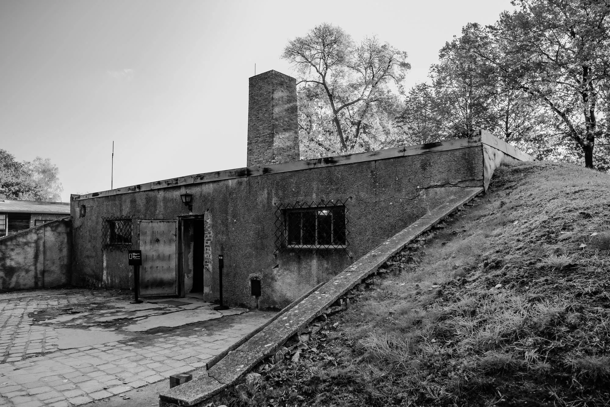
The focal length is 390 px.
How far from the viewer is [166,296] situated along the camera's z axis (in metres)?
10.1

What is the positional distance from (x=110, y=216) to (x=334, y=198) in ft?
29.3

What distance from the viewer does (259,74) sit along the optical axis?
35.3 feet

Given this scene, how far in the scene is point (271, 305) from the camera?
800 cm

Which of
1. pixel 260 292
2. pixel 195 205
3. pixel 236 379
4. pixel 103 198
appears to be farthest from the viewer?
pixel 103 198

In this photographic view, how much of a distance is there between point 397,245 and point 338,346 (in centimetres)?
187

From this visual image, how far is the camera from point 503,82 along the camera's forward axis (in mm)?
19312

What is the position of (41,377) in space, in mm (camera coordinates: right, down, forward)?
(-2982, 1964, 4375)

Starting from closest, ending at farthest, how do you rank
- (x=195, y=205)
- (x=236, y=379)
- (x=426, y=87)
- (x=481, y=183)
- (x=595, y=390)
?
(x=595, y=390) < (x=236, y=379) < (x=481, y=183) < (x=195, y=205) < (x=426, y=87)

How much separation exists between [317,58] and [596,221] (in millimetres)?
25035

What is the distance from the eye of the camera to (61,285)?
1423 centimetres

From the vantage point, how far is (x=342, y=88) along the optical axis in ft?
88.8

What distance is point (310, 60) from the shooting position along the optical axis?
2645 cm

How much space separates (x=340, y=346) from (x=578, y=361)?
1.59 meters

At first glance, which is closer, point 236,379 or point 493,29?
point 236,379

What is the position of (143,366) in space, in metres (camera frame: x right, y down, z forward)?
(-1.97, 1.98, 4.73)

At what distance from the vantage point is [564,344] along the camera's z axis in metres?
2.23

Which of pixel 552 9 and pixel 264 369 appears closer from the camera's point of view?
pixel 264 369

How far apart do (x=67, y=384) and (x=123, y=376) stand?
55 cm

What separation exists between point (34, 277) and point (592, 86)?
77.6ft

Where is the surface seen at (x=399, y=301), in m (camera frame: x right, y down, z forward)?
(0.86, 0.89, 3.52)

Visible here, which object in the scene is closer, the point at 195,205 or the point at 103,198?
the point at 195,205

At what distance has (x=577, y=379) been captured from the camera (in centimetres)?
201
